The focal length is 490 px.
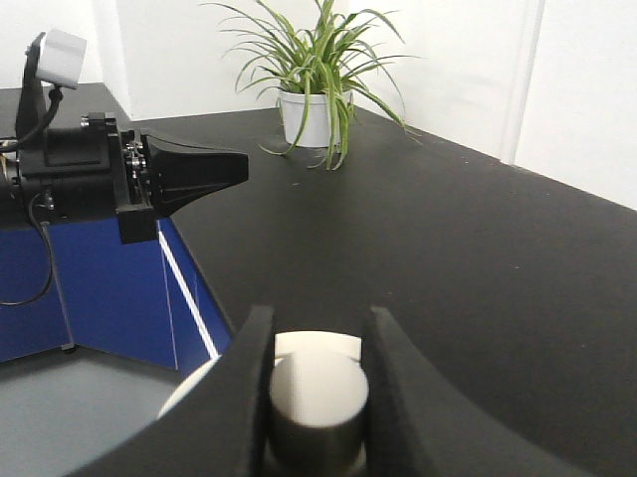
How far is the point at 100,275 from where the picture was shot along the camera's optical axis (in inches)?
53.57

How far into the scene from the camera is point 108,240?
1.287m

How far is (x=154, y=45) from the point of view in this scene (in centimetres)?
133.4

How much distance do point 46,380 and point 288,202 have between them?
112.2 centimetres

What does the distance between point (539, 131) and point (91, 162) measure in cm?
95.4

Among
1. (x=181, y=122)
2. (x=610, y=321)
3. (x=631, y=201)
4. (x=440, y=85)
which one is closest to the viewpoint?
(x=610, y=321)

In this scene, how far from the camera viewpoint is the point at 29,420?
1378 mm

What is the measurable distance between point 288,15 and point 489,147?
2.414ft

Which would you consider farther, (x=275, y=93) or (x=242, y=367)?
(x=275, y=93)

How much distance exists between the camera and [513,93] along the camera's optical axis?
1.063 metres

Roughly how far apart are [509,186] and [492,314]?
18.16 inches

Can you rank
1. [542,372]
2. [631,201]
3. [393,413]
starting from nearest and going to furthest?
[393,413]
[542,372]
[631,201]

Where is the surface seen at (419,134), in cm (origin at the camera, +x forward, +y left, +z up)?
(131.0, -27.9, 24.1)

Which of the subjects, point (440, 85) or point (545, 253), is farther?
point (440, 85)

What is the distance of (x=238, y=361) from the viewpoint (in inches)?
3.53

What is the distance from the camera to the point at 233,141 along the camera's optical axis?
1214 mm

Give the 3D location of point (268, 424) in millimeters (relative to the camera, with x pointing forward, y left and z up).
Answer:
(104, 10, -42)

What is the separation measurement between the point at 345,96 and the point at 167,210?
89.8 cm

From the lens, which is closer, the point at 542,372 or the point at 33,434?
the point at 542,372

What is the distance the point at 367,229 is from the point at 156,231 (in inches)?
20.89

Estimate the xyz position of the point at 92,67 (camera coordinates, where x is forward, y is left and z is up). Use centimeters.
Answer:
(188.6, 84.5, 60.2)

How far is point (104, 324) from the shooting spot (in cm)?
145.5

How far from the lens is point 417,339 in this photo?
0.546 metres
